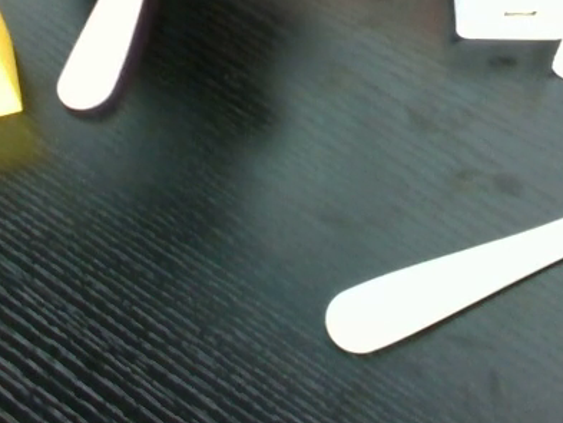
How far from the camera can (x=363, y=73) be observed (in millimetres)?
346

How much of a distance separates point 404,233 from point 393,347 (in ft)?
0.142

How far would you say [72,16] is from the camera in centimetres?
35.8

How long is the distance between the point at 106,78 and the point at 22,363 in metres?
0.116

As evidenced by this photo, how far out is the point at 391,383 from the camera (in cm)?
28.9

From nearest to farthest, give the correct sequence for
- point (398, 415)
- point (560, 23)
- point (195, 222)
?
point (398, 415) → point (195, 222) → point (560, 23)

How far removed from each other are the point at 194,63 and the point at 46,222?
0.087m

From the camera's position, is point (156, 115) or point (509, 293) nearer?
point (509, 293)

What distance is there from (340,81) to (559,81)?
8.7 cm

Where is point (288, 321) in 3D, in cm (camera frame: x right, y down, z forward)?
(0.2, 3.8, 29.8)

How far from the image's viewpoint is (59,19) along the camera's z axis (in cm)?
35.7

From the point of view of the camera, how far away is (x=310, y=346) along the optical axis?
0.965ft

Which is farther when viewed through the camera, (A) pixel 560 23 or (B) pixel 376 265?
(A) pixel 560 23

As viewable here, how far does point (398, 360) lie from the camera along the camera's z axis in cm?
29.2

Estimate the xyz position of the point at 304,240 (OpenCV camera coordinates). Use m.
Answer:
(0.008, 0.010, 0.312)

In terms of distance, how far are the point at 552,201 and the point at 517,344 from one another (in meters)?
0.058

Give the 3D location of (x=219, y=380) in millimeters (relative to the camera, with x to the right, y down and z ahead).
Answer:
(-20, 56, 289)

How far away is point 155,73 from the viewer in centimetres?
34.5

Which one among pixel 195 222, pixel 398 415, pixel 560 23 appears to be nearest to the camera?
pixel 398 415

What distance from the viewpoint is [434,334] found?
29.6 centimetres

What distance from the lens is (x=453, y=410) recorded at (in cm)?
28.5

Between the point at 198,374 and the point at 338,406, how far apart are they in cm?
4.7
